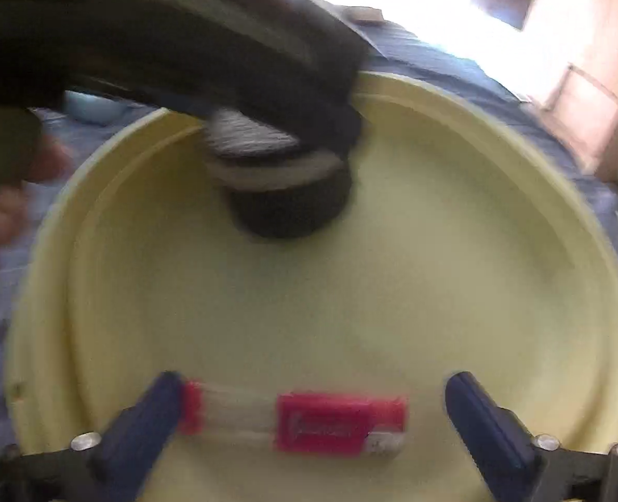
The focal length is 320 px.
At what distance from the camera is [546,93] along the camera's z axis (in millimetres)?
1283

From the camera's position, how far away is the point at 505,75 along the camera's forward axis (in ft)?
5.078

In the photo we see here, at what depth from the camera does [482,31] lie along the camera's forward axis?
1597 millimetres

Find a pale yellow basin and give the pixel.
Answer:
(586,261)

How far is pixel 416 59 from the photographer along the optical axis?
45.4cm

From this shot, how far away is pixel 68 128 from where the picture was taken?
33.6cm

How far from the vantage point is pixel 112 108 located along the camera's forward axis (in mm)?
321
